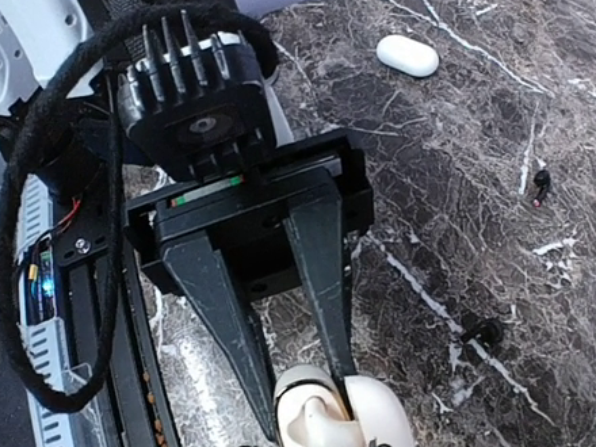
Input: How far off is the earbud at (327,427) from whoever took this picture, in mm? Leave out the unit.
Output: 125
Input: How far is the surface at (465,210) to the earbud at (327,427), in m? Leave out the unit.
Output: 0.271
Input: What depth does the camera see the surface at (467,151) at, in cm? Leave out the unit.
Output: 38.5
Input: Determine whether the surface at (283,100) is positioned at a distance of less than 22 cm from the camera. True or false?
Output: false
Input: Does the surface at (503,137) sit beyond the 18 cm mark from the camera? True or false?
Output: true
